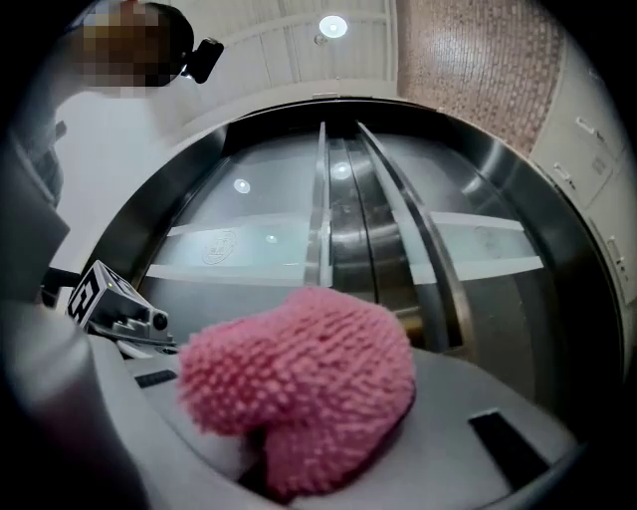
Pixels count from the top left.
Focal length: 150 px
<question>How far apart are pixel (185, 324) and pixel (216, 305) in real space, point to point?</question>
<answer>Straight line: 11.4 centimeters.</answer>
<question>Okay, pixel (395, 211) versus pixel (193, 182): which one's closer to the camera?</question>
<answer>I'd say pixel (395, 211).</answer>
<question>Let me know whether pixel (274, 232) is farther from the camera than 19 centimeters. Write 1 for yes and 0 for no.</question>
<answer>1</answer>
